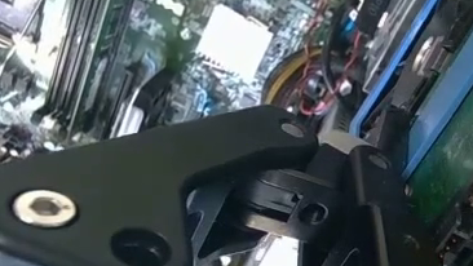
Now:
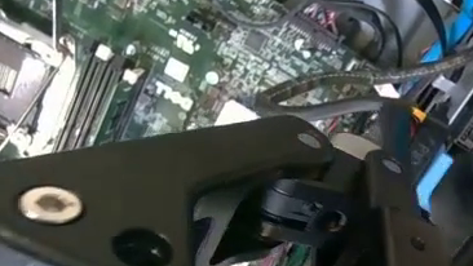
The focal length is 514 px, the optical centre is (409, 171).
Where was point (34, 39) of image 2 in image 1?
out of view
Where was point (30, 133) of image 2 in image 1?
[35, 41]
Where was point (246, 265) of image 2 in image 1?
hidden
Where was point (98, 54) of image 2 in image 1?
out of view
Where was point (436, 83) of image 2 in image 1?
out of view
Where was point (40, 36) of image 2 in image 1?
out of view
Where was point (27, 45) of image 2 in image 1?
out of view
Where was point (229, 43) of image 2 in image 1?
out of view
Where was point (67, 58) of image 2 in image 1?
out of view
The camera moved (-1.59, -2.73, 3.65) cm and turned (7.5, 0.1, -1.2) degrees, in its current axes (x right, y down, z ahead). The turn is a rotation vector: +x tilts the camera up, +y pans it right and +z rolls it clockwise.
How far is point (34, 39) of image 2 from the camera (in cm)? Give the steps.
Same point in image 1: out of view, so can't triangulate
Depth by eye ≈ 33.3 cm
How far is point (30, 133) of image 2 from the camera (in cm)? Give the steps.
Same point in image 1: (35, 41)
Lens distortion: too large to triangulate
Depth by eye ≈ 36.3 cm
